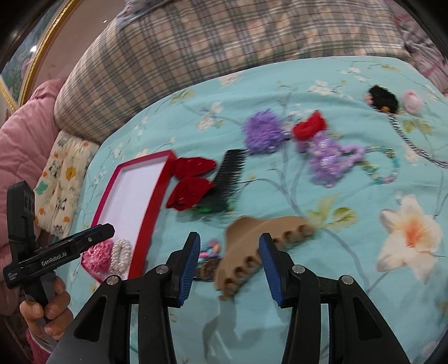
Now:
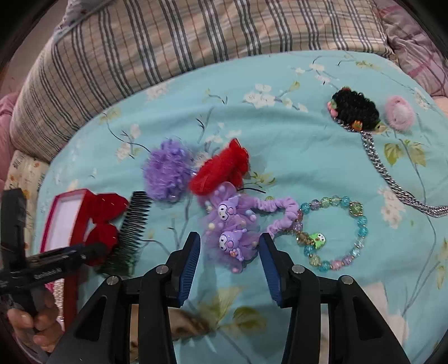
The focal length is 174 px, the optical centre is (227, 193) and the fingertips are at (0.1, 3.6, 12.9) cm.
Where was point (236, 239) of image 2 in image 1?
[332, 161]
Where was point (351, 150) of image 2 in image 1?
[383, 123]
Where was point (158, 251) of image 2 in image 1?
[262, 186]
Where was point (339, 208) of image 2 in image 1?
[380, 152]
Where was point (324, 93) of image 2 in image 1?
[362, 88]
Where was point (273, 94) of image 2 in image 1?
[329, 87]
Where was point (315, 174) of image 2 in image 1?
[365, 134]
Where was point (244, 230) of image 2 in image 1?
[336, 157]
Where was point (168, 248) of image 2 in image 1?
[275, 181]
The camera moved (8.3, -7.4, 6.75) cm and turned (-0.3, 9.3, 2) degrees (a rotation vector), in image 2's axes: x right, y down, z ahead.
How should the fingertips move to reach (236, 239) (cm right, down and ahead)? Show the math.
In image 1: (332, 161)
Lens distortion: too large to triangulate
Estimated depth ~ 11.9 cm
Right of the camera ~ 0.7 cm
Down from the camera ~ 3.3 cm
Offset = (right, down, depth) - fingertips = (0.7, 3.3, 11.9) - (0.1, 3.6, 12.9) = (0.6, -0.3, -1.0) cm
Would closing now pinch that exact spot? yes
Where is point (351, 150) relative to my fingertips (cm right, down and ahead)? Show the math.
In image 1: (383, 123)
Lens distortion: too large to triangulate
Estimated depth ~ 13.6 cm
Right of the camera ~ 12.3 cm
Down from the camera ~ -4.2 cm
Offset = (right, down, depth) - fingertips = (12.3, -4.2, 13.6) - (0.1, 3.6, 12.9) = (12.2, -7.8, 0.7) cm
Would closing now pinch that exact spot? no
